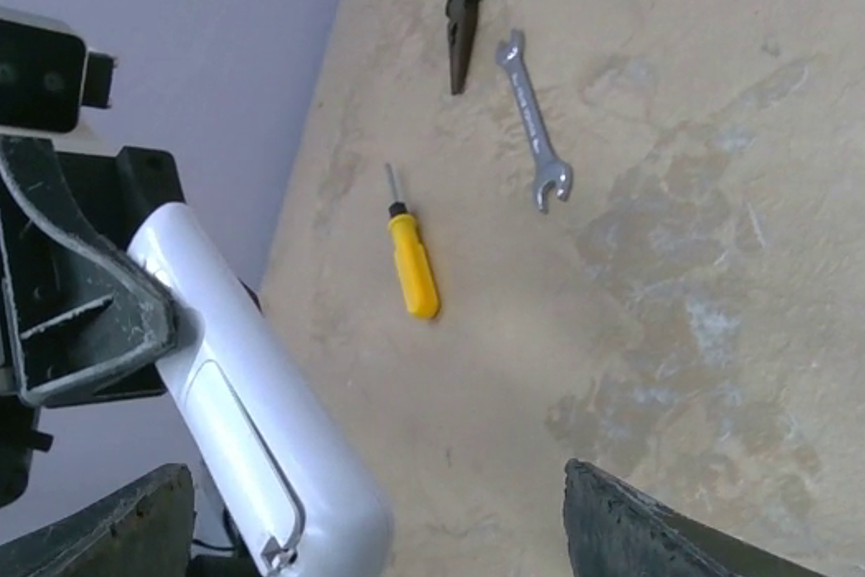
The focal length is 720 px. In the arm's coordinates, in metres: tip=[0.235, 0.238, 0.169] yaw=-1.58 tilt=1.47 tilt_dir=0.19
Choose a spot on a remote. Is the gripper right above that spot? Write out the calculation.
Remote: at (257, 403)
Where the gripper would land: (822, 563)
Gap right in the picture ≈ -0.041 m
Gap up in the picture ≈ 0.034 m
Picture right, in the arm's axes = (cos(yaw), sin(yaw)) = (cos(-1.58), sin(-1.58)) = (-0.009, -1.000)
Picture up, in the arm's axes = (-sin(yaw), cos(yaw)) = (1.000, -0.009)
Move = gap right × picture right + gap up × picture up = -0.041 × (-0.009, -1.000) + 0.034 × (1.000, -0.009) = (0.034, 0.041) m
New position = tip + move = (0.235, 0.238) + (0.034, 0.041) = (0.269, 0.279) m
Distance to move = √(0.034² + 0.041²) = 0.053 m
Lined up (within 0.02 m)? 0.053 ≥ 0.02, so no
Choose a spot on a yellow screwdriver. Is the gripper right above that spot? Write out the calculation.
Yellow screwdriver: at (412, 259)
Where the gripper would land: (822, 563)
Gap right in the picture ≈ -0.177 m
Gap up in the picture ≈ 0.224 m
Picture right, in the arm's axes = (cos(yaw), sin(yaw)) = (cos(-1.58), sin(-1.58)) = (-0.009, -1.000)
Picture up, in the arm's axes = (-sin(yaw), cos(yaw)) = (1.000, -0.009)
Move = gap right × picture right + gap up × picture up = -0.177 × (-0.009, -1.000) + 0.224 × (1.000, -0.009) = (0.226, 0.175) m
New position = tip + move = (0.235, 0.238) + (0.226, 0.175) = (0.461, 0.413) m
Distance to move = √(0.226² + 0.175²) = 0.286 m
Lined up (within 0.02 m)? 0.286 ≥ 0.02, so no
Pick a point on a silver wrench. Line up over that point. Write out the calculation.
Silver wrench: at (534, 119)
Where the gripper would land: (822, 563)
Gap right in the picture ≈ -0.069 m
Gap up in the picture ≈ 0.248 m
Picture right, in the arm's axes = (cos(yaw), sin(yaw)) = (cos(-1.58), sin(-1.58)) = (-0.009, -1.000)
Picture up, in the arm's axes = (-sin(yaw), cos(yaw)) = (1.000, -0.009)
Move = gap right × picture right + gap up × picture up = -0.069 × (-0.009, -1.000) + 0.248 × (1.000, -0.009) = (0.249, 0.067) m
New position = tip + move = (0.235, 0.238) + (0.249, 0.067) = (0.484, 0.305) m
Distance to move = √(0.249² + 0.067²) = 0.258 m
Lined up already (within 0.02 m)? 0.258 ≥ 0.02, so no
